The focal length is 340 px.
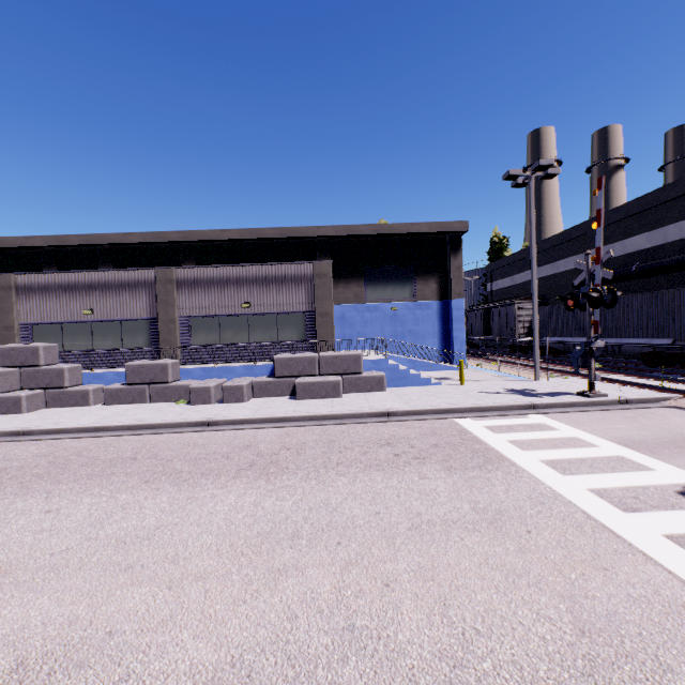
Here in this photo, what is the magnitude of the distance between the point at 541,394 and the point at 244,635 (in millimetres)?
13110

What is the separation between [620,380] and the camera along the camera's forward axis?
47.7 feet

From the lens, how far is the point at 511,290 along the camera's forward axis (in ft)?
131

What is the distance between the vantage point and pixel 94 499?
653 cm

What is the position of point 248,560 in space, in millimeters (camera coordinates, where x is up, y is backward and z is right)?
(-2882, -4531, -1239)

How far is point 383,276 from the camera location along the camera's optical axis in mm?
26406

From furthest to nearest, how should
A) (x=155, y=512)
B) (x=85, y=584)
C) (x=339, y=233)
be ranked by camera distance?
(x=339, y=233) → (x=155, y=512) → (x=85, y=584)

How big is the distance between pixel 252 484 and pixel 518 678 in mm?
5199

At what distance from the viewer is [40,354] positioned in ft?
48.8

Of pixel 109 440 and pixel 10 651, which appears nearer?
pixel 10 651

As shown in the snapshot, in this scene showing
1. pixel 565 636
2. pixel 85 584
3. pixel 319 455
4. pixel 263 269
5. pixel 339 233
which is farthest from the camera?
pixel 339 233

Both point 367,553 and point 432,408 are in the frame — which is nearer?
point 367,553

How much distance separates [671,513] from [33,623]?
27.7ft

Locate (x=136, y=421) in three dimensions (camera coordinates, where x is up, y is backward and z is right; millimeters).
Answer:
(-2697, -11742, -7064)

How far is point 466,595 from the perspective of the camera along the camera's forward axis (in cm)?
377

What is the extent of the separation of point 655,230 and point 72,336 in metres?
35.1

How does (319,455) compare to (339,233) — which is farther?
(339,233)

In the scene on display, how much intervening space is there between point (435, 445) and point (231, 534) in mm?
5359

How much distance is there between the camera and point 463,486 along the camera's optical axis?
638 cm

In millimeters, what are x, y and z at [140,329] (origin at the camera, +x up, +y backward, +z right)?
(695, -17781, -10474)

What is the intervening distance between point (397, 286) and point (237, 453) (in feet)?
66.6

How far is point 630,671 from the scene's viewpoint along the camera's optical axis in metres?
2.87

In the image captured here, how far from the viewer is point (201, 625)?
3.53 metres
